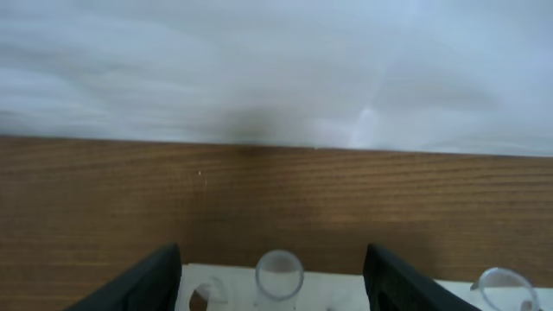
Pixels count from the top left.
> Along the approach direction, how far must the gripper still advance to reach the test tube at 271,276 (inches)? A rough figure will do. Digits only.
1
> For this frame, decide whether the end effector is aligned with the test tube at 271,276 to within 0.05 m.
Yes
